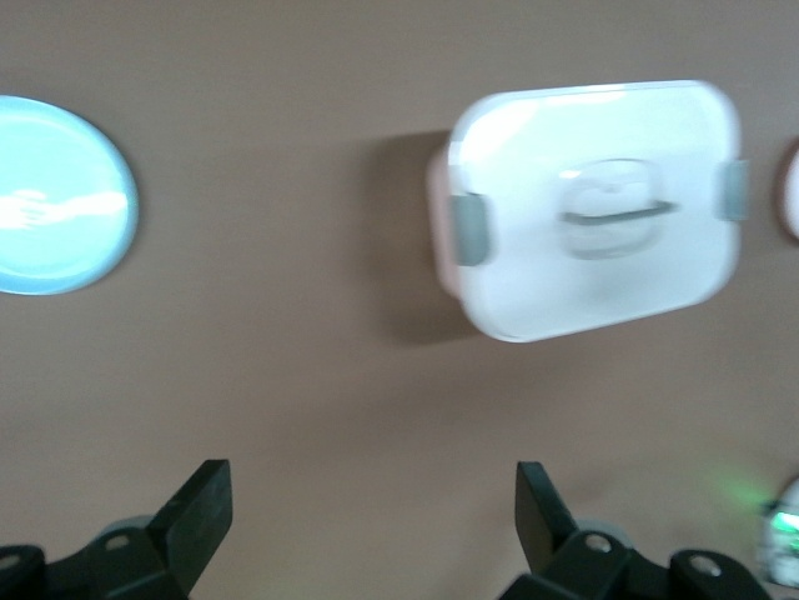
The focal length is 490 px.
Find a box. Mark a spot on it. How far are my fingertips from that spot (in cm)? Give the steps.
Where the fingertips would meet: at (373, 488), depth ≈ 16.4 cm
Box: at (526, 286), depth ≈ 47.5 cm
Ahead = object depth − fingertip depth = 47.5 − 16.4 = 31.1 cm
Right of the fingertips ≈ 13.1 cm
Down from the fingertips ≈ -8.0 cm
Total distance = √(ahead² + right² + down²) = √(31.1² + 13.1² + (-8.0)²) = 34.7 cm
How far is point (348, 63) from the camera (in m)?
0.54
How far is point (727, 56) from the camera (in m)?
0.68
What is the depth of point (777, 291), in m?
0.78
